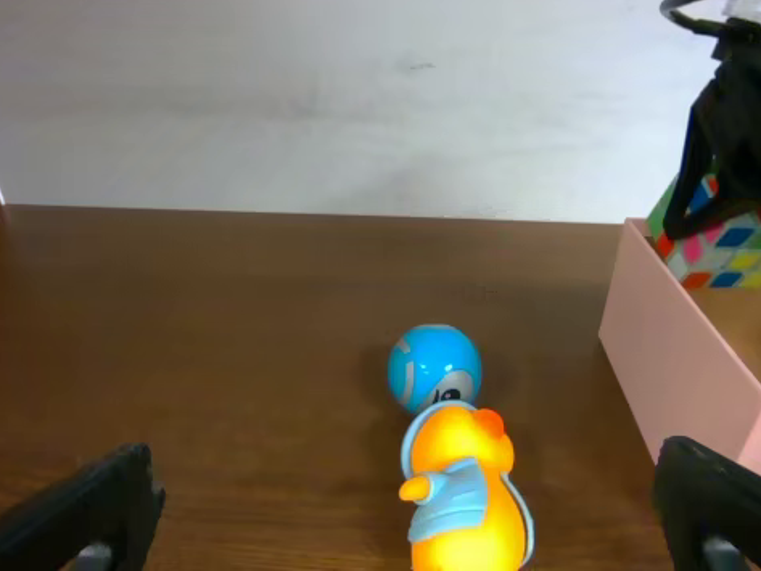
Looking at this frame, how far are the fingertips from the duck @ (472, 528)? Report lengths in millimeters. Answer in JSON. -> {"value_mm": 148}
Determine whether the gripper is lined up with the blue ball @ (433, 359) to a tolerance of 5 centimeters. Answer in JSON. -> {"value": false}
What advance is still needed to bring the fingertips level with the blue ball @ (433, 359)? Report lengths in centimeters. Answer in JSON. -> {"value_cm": 19}
